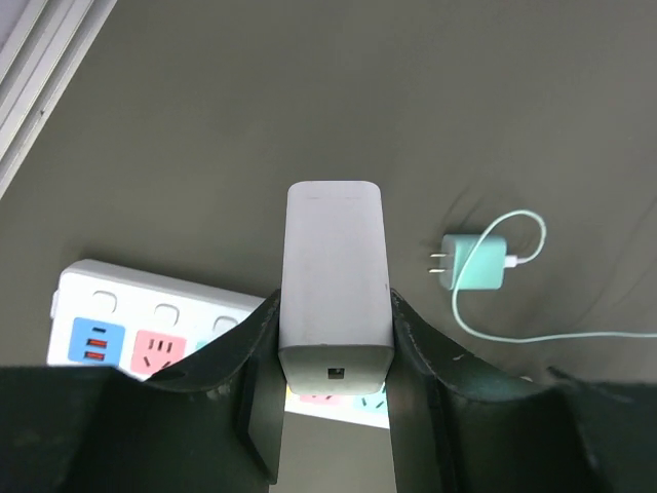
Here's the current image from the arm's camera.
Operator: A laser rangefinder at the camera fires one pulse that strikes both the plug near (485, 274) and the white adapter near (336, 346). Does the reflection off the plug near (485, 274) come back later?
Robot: Yes.
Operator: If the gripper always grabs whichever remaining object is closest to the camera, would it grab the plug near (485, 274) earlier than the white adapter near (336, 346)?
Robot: No.
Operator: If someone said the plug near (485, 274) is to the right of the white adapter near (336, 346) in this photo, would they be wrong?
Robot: No.
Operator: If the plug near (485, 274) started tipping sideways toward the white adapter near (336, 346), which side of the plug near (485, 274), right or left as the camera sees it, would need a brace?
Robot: Left.
